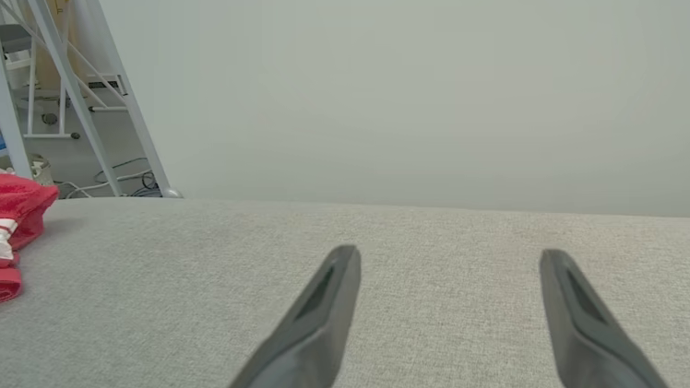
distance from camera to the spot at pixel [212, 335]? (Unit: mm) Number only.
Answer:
323
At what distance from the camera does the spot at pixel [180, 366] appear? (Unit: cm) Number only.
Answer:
30.4
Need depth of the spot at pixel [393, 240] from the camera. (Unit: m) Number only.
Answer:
0.402
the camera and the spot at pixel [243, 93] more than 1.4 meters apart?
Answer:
no
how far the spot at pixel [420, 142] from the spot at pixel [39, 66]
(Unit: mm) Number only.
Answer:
2575
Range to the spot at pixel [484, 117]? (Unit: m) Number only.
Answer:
0.616
